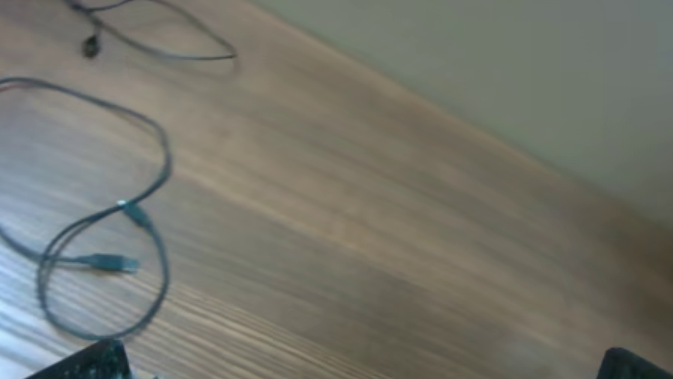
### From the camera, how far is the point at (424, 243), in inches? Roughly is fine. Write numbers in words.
Twenty-five inches

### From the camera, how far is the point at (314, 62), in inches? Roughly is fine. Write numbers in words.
Thirty-one inches

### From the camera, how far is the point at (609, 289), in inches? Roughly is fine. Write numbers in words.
Twenty-nine inches

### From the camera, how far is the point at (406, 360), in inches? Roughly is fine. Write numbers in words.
Twenty-one inches

